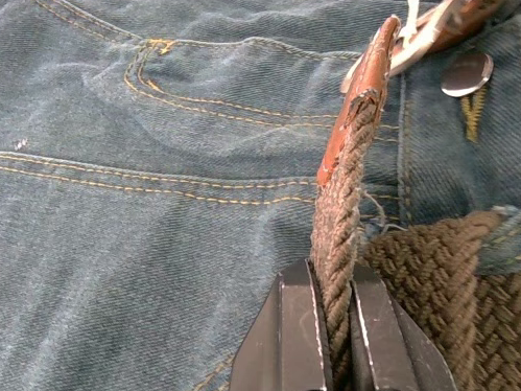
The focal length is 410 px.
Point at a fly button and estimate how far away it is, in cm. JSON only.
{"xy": [467, 73], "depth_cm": 12.9}
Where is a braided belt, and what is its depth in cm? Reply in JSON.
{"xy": [336, 223], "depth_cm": 7.9}
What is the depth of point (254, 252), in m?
0.115
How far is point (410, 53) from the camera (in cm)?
13.1
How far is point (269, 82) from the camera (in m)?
0.152
